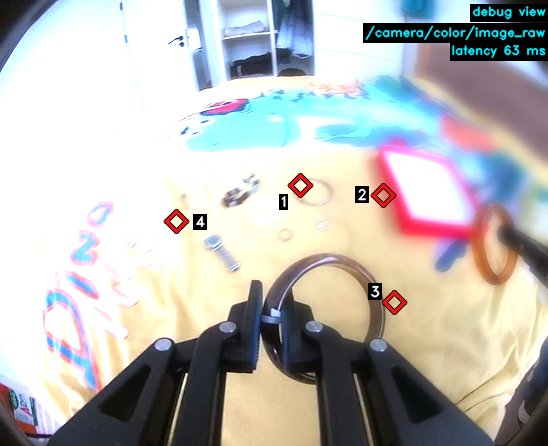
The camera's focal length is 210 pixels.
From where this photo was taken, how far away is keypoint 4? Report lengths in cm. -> 33.1
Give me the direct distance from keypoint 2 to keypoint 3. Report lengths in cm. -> 19.4
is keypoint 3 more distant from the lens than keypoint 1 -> no
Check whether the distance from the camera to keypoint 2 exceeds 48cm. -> no
